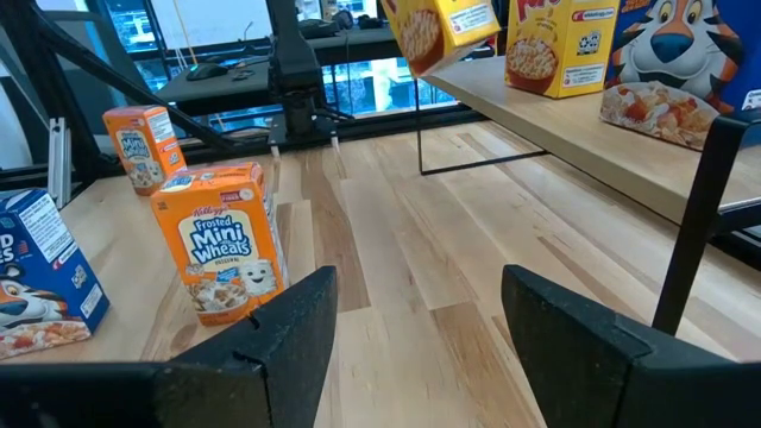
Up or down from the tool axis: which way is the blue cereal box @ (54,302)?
Shift down.
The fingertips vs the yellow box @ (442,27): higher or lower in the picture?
The fingertips are lower in the picture.
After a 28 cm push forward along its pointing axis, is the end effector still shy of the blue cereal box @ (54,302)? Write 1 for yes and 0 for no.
0
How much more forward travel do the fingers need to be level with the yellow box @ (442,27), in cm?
The yellow box @ (442,27) is 19.6 cm ahead.
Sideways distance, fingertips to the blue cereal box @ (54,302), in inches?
10.6 in to the left.
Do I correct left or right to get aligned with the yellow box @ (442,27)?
Should be right.
